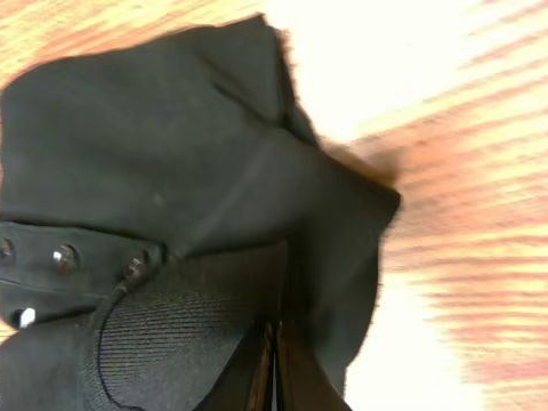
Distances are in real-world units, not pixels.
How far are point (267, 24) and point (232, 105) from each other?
42 mm

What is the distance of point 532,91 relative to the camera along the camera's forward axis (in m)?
0.155

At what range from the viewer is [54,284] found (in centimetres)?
18.2

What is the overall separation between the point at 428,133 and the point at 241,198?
0.091 m

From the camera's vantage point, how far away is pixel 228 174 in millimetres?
172

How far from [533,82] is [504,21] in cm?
2.9

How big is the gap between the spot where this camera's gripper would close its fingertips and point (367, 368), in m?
0.135

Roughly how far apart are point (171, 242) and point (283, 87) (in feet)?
0.303

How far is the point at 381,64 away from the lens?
0.168m

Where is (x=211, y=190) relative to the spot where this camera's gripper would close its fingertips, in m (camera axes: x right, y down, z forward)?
(-0.029, -0.042, 0.080)

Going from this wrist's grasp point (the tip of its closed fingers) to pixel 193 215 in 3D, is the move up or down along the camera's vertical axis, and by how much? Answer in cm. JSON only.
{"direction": "up", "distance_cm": 3.0}

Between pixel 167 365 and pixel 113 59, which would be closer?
pixel 167 365

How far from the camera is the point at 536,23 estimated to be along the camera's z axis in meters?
0.150

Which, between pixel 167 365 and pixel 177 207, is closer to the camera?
pixel 167 365

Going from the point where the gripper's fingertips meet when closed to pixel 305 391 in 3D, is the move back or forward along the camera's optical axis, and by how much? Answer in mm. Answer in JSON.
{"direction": "back", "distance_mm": 36}

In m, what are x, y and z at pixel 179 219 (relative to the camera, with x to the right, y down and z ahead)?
(-0.045, 0.007, 0.178)

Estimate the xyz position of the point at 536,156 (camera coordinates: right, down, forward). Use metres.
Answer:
(0.115, -0.021, 0.161)

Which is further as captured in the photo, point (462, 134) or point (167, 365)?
point (462, 134)

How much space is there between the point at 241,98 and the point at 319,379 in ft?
0.460

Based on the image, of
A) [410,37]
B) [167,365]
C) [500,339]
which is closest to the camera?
[167,365]

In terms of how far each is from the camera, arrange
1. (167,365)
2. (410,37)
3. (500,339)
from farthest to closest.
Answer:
(500,339)
(410,37)
(167,365)

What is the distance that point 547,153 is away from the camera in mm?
160

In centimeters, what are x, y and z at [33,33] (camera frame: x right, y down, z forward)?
(-14.0, -10.0, 21.3)

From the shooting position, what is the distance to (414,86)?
167 mm

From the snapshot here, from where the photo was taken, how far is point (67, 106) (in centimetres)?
19.1

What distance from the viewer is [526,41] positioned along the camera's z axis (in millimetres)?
152

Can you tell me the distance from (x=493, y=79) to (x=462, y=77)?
0.041 ft
